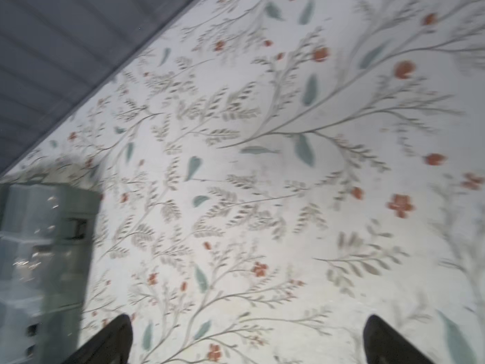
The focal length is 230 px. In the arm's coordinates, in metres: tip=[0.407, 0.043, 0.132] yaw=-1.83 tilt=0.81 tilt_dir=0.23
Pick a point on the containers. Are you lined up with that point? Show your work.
Containers: pixel (20, 277)
Where the gripper would land if it went straight down: (308, 288)
Error right in the image ≈ -0.364 m
Error up in the image ≈ 0.000 m
Image right, in the arm's axes = (cos(yaw), sin(yaw)) = (cos(-1.83), sin(-1.83)) = (-0.256, -0.967)
Image up, in the arm's axes = (-sin(yaw), cos(yaw)) = (0.967, -0.256)
Move = error right × image right + error up × image up = -0.364 × (-0.256, -0.967) + 0.000 × (0.967, -0.256) = (0.093, 0.352) m
New position = tip + move = (0.407, 0.043) + (0.093, 0.352) = (0.500, 0.395) m
Distance to move = √(0.093² + 0.352²) = 0.364 m
Lined up (within 0.02 m)? 0.364 ≥ 0.02, so no
